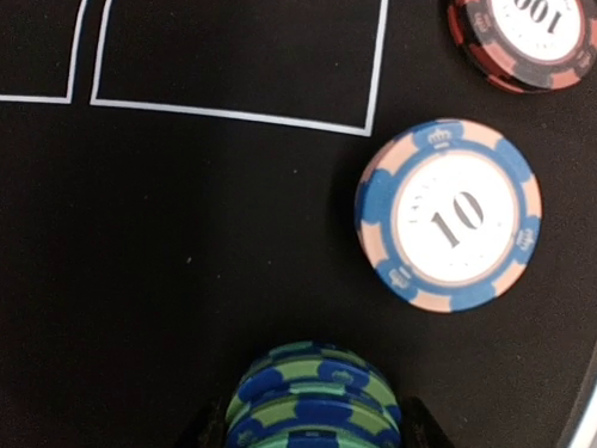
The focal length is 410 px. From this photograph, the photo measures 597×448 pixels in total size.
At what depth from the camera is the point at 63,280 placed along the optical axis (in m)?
0.099

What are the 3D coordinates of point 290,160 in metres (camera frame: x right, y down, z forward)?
(-0.002, -0.015, 0.093)

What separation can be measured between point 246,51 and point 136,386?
9.4 centimetres

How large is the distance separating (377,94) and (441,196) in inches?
1.16

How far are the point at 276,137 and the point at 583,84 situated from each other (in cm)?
8.4

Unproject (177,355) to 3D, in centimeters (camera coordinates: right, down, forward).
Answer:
(-3.2, 3.5, 10.1)

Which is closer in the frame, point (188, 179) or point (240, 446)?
point (240, 446)

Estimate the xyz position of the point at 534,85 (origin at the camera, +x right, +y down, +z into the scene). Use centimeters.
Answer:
(5.4, -3.2, 7.9)

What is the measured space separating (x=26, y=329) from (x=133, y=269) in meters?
0.045

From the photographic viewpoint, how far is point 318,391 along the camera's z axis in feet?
0.254

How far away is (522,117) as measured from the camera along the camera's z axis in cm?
8.9

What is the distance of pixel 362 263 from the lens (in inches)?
3.78

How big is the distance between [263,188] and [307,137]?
0.015m

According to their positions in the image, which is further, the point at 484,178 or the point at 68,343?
the point at 68,343

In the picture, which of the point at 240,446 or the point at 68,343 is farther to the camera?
the point at 68,343

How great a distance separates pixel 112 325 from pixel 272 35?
85mm

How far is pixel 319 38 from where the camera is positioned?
8.9 cm

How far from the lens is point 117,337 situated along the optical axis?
10.1cm

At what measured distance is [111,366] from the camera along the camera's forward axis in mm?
103

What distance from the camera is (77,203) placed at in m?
0.096

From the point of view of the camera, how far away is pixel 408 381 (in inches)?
3.93
